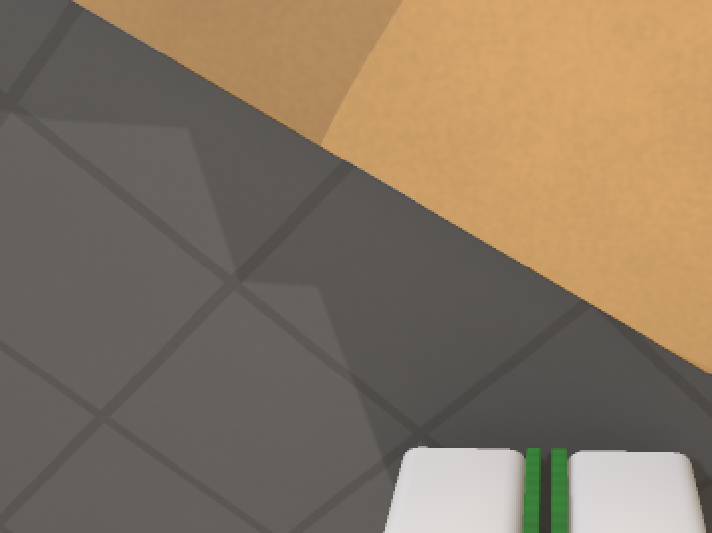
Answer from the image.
Q: Any idea how far point (28, 58) is from point (80, 337), in cm?
A: Around 3.0 cm
Q: Between point (0, 504) and point (119, 147), which is at greater depth?
A: Point (0, 504)
Q: In this image, is point (139, 325) over 6 cm away from the camera?
A: Yep
Q: For this image, determine the depth of point (28, 58). Measure in cm.
A: Around 8.0 cm
